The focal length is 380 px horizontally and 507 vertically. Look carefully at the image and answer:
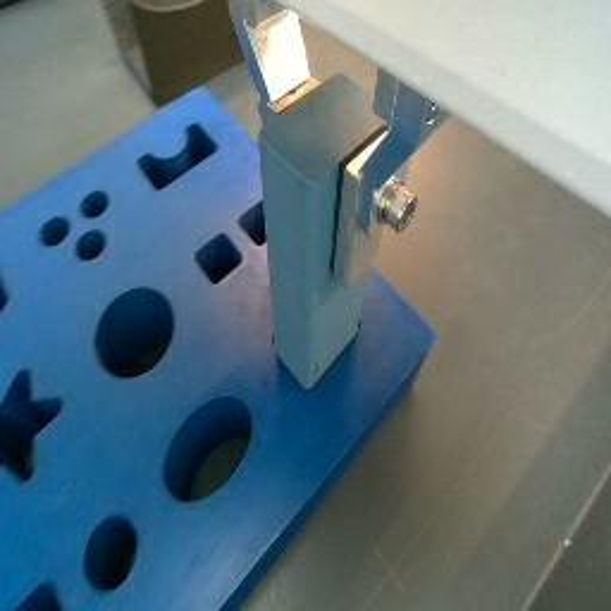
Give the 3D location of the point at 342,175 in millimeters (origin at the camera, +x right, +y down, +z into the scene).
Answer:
(14, -31, 117)

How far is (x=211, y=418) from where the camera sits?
0.199 metres

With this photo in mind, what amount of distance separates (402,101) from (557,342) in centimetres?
23.6

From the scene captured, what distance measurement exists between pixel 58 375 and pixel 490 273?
0.290m

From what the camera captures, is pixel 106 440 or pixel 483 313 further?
pixel 483 313

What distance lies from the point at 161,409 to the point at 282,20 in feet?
0.460

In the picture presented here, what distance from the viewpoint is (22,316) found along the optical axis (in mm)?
205

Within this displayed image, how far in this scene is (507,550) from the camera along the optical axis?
20.6 centimetres

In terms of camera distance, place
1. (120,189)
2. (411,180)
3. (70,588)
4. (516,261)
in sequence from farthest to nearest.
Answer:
(411,180), (516,261), (120,189), (70,588)

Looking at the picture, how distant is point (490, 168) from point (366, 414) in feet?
0.800

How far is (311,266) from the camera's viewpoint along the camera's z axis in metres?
0.135

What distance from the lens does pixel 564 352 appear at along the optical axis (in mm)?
258

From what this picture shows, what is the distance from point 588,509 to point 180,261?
0.861 feet

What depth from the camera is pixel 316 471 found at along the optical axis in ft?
0.570

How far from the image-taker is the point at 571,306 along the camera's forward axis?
274mm

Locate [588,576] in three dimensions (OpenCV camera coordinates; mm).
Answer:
(147, 102, 189)

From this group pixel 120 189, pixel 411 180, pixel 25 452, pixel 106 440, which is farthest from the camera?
pixel 411 180

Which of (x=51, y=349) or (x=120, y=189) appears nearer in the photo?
(x=51, y=349)

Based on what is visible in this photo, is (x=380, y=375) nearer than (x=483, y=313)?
Yes

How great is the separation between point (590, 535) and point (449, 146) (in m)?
0.251

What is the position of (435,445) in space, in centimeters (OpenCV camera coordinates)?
(8.5, 6.3, 23.0)

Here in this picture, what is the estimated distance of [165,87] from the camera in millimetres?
356

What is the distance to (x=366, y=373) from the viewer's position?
0.195 meters
